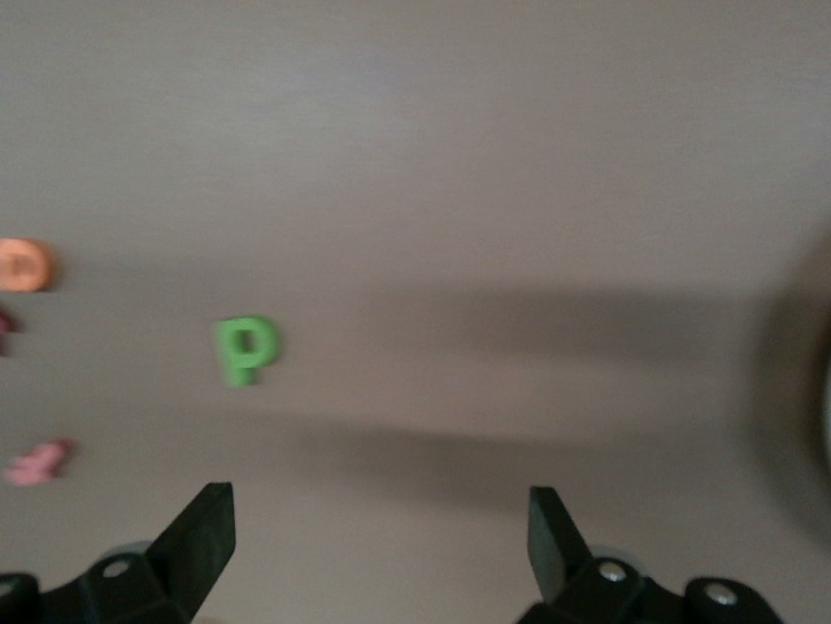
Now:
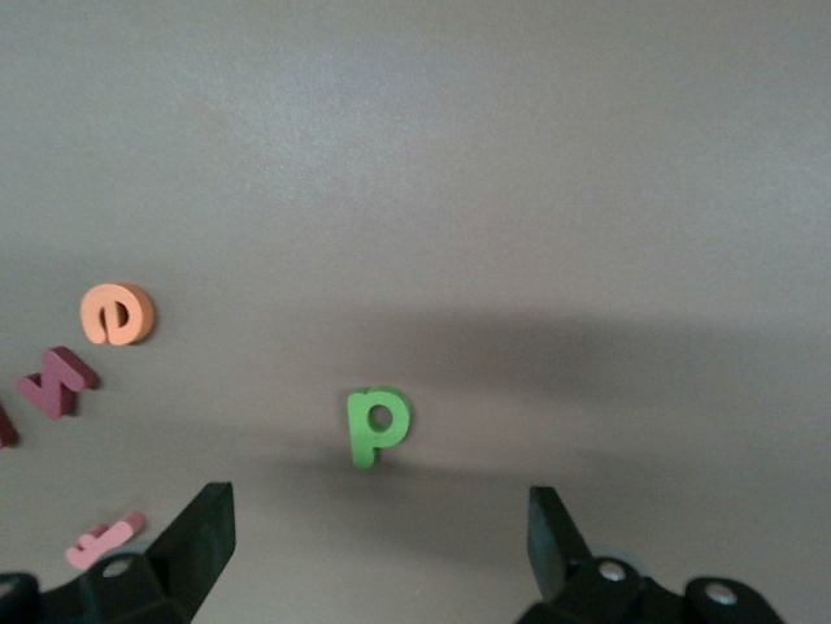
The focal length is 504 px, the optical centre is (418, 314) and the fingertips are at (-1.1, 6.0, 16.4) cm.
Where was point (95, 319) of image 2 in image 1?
[7, 269]
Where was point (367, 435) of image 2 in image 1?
[235, 357]
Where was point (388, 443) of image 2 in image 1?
[257, 363]
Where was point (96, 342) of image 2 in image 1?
[9, 289]
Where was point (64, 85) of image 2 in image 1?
out of view
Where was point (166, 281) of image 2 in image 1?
[65, 235]
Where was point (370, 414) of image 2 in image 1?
[241, 339]
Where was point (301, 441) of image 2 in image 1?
[187, 367]
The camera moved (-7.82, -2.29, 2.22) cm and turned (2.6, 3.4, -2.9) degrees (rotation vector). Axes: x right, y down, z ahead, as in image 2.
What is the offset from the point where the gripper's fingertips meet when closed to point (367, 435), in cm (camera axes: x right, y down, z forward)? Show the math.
Match in image 1: (235, 357)
Lens distortion: small
With the camera's turn undone = (235, 357) rotated by (-2.6, -3.4, 2.9) degrees = (197, 371)
Parallax in x = 197 − 367 = -170 px
Pixels from centre = 197 − 418 = -221 px
Depth = (focal length × move right − pixels from centre × move ahead) ÷ parallax = (504 × (-7.82) − (-221) × 2.22) ÷ (-170) = (-3941.28 − (-490.62)) ÷ (-170) = -3450.66 ÷ (-170) = 20.3 cm
Right of the camera = (x − centre x) × depth ÷ focal length = (367 − 418) × 20.3 ÷ 504 = -2.1 cm
Down from the camera = (y − centre y) × depth ÷ focal length = (435 − 314) × 20.3 ÷ 504 = 4.9 cm
Offset = (right, down, depth) − fingertips = (-2.1, 4.9, 20.3) − (-1.1, 6.0, 16.4) = (-1.0, -1.1, 3.9) cm
If I closed now, would that point be between the fingertips? no
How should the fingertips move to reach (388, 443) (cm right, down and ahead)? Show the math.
Match in image 1: (257, 363)
Lens distortion: small
With the camera's turn undone = (257, 363) rotated by (-2.6, -3.4, 2.9) degrees = (219, 378)
Parallax in x = 219 − 388 = -169 px
Pixels from centre = 219 − 418 = -199 px
Depth = (focal length × move right − pixels from centre × move ahead) ÷ parallax = (504 × (-7.82) − (-199) × 2.22) ÷ (-169) = (-3941.28 − (-441.78)) ÷ (-169) = -3499.5 ÷ (-169) = 20.7 cm
Right of the camera = (x − centre x) × depth ÷ focal length = (388 − 418) × 20.7 ÷ 504 = -1.2 cm
Down from the camera = (y − centre y) × depth ÷ focal length = (443 − 314) × 20.7 ÷ 504 = 5.3 cm
Offset = (right, down, depth) − fingertips = (-1.2, 5.3, 20.7) − (-1.1, 6.0, 16.4) = (-0.1, -0.7, 4.3) cm
If I closed now, would that point be between the fingertips? no
